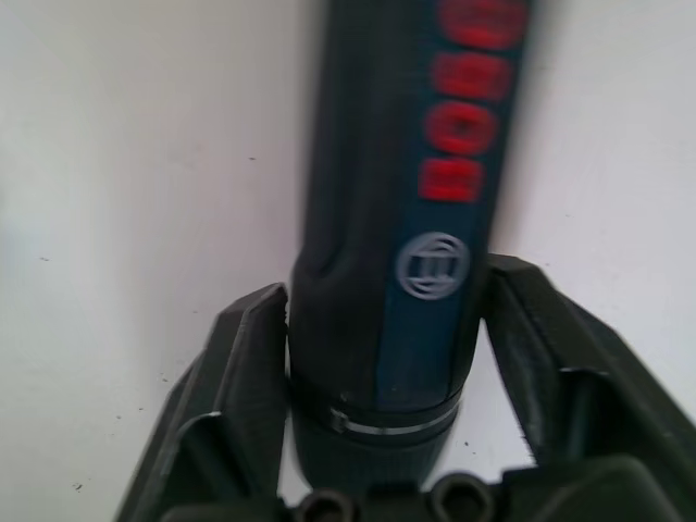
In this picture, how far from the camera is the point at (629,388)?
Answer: The z-distance from the camera to the point at (629,388) is 61 millimeters.
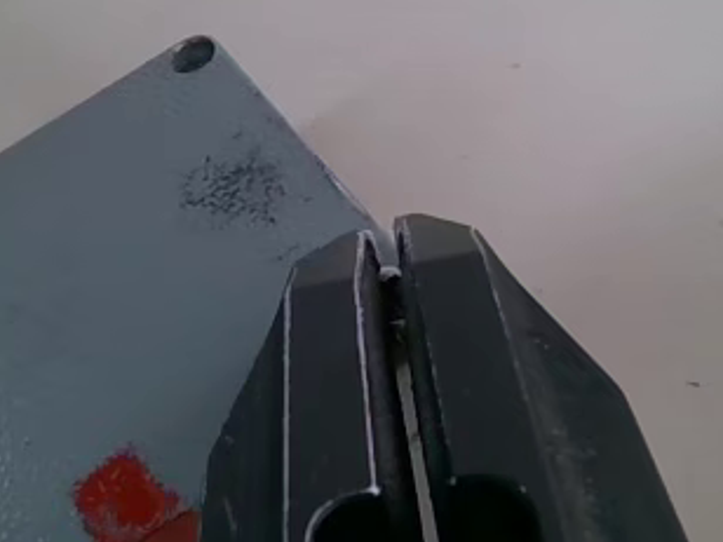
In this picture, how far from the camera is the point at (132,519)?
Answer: The z-distance from the camera to the point at (132,519) is 97 millimeters.
